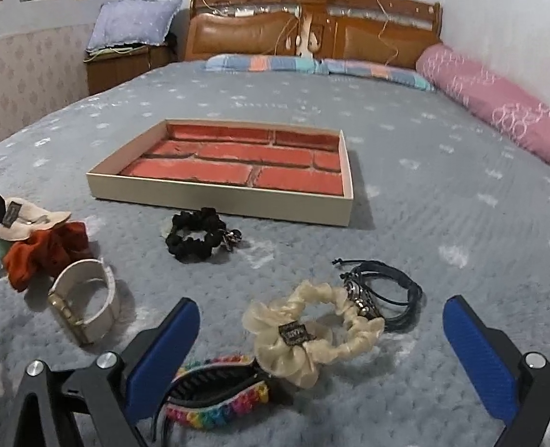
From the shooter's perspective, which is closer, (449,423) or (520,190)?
(449,423)

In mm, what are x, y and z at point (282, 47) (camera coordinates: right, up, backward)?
(17, 1125, -1679)

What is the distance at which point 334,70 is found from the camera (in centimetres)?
141.4

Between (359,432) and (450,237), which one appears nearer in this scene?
(359,432)

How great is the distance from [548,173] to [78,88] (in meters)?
2.516

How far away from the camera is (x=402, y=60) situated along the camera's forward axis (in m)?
1.580

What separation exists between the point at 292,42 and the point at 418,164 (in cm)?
162.1

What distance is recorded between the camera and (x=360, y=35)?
1589 millimetres

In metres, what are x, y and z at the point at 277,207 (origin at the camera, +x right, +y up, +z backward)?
(0.003, 0.016, -0.308)

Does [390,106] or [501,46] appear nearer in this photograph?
[390,106]

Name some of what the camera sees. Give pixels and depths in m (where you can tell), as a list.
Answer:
- black scrunchie (196, 232)
- black cord bracelet (386, 290)
- cream scrunchie (314, 333)
- white-strapped watch (83, 300): 0.212 m
- orange scrunchie (45, 252)
- red brick-pattern floor (206, 170): 0.406 m

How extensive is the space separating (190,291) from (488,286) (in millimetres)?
267

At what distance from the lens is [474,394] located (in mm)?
137

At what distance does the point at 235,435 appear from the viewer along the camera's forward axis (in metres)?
0.133

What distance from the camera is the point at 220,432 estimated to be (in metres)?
0.134

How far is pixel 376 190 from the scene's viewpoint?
1.238 ft

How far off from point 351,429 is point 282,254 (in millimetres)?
169

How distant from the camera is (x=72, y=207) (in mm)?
326
